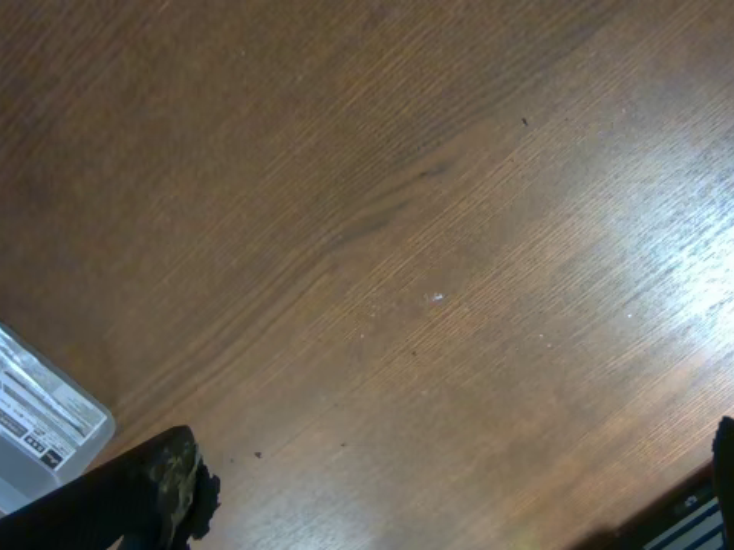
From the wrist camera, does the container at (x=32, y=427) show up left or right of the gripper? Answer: Left.
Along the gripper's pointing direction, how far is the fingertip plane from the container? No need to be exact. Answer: 6 inches.
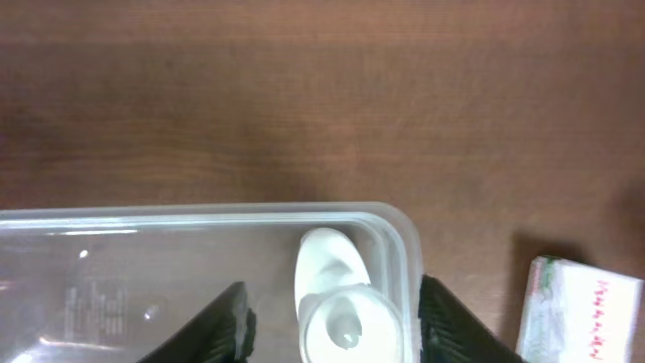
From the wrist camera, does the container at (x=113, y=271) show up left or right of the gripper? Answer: Left.
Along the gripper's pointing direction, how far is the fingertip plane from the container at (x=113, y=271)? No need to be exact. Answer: 4 inches.
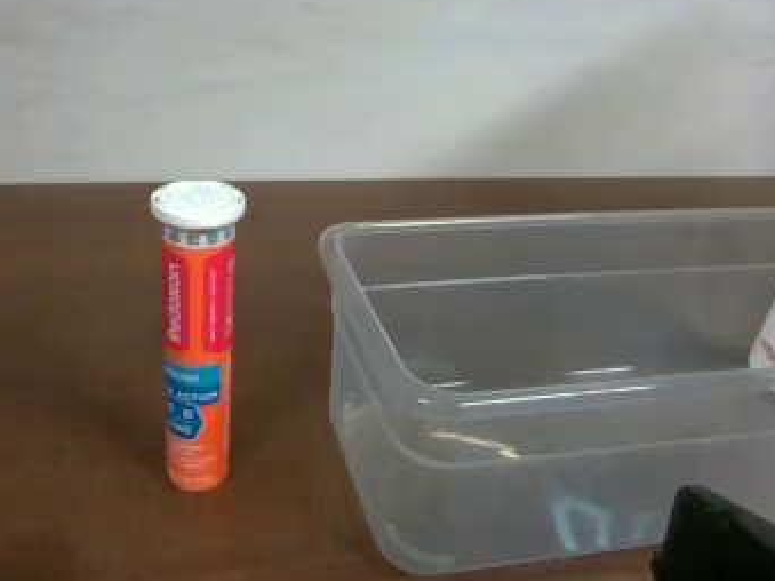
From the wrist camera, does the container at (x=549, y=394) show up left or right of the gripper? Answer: Right.
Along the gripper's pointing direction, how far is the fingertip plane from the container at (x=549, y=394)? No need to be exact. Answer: 5 inches.
